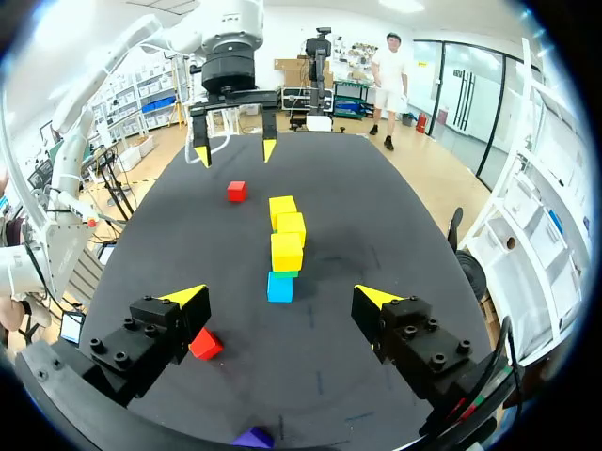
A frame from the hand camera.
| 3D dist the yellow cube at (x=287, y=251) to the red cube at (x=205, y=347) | 140 millimeters |
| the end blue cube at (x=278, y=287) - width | 29 millimeters |
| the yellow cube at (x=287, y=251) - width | 30 millimeters |
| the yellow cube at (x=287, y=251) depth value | 193 millimeters |
